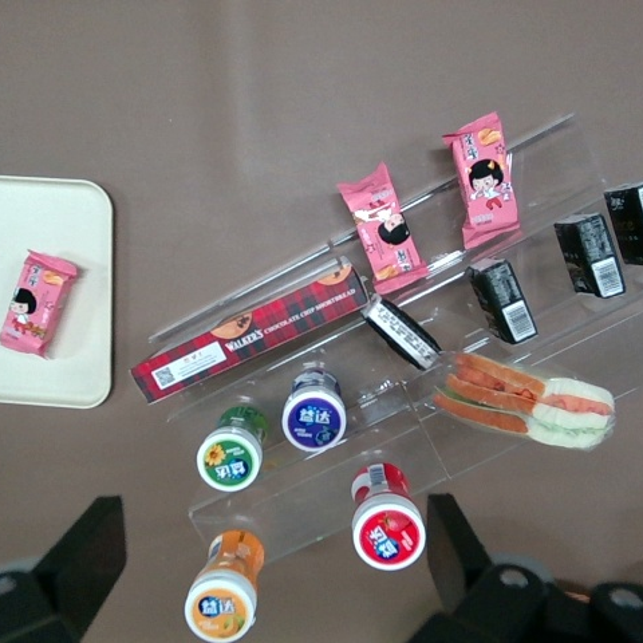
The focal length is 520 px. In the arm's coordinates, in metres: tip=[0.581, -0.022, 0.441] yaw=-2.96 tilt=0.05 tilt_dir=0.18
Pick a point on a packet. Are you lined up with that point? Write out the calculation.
Packet: at (477, 146)
Going straight down, the gripper lands at: (326, 318)
Offset right in the picture ~ 0.151 m
Offset up in the picture ~ 0.177 m
Picture right, in the arm's axes = (cos(yaw), sin(yaw)) = (cos(-2.96), sin(-2.96)) = (-0.984, -0.181)
Picture up, in the arm's axes = (-sin(yaw), cos(yaw)) = (0.181, -0.984)
Move = offset right * picture right + offset up * picture up = 0.151 * (-0.984, -0.181) + 0.177 * (0.181, -0.984) = (-0.117, -0.201) m
Target = tip + move = (0.581, -0.022) + (-0.117, -0.201) = (0.464, -0.223) m
Length of the move = sqrt((-0.117)**2 + (-0.201)**2) = 0.233 m
Lined up (within 0.02 m)? 0.233 >= 0.02, so no
